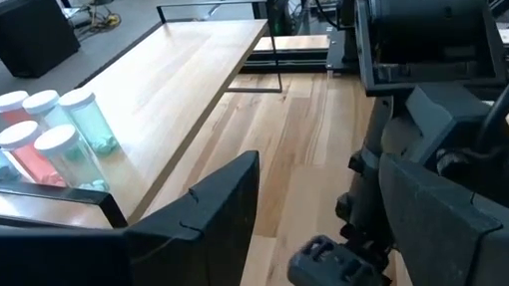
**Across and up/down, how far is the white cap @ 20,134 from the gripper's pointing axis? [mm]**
left 211 mm / down 40 mm

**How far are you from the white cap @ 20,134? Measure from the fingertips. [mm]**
244 mm

